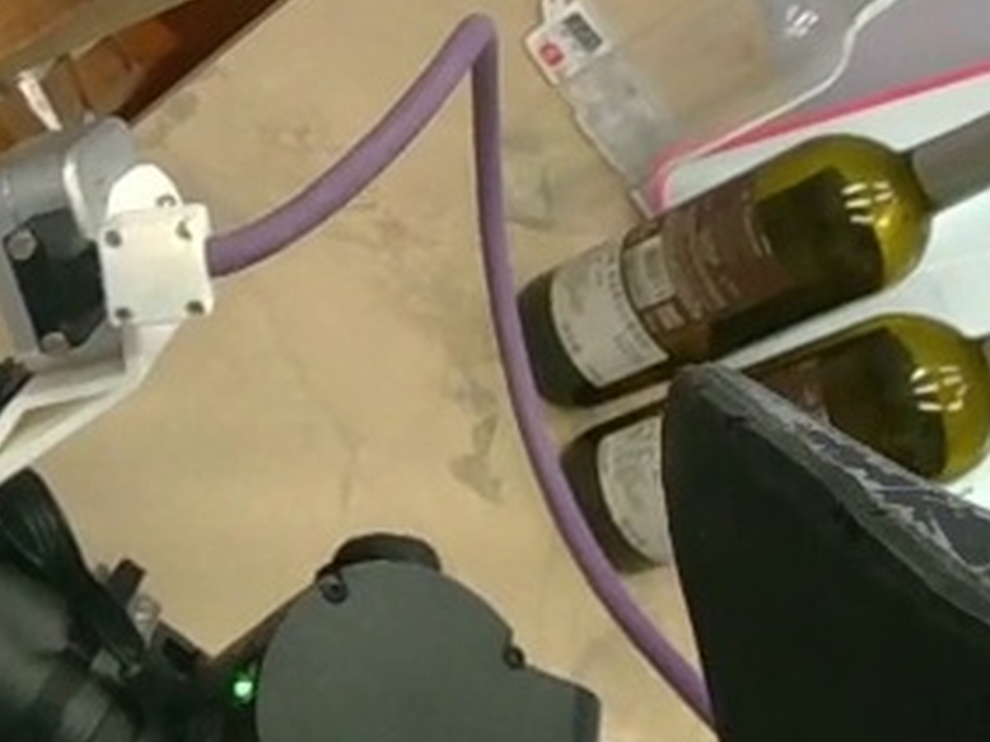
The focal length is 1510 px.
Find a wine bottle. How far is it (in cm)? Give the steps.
Pixel: (802, 236)
Endpoints: (782, 150), (845, 302)
Span in the image = √((845 − 782)² + (302 − 150)²) = 165 px
Physical span ≈ 6.9 cm
Depth = focal length × physical span / span in the image = 1510 × 6.9 / 165 = 63.1 cm
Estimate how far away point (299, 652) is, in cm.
24.5
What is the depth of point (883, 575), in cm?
9.6
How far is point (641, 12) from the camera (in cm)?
95.5
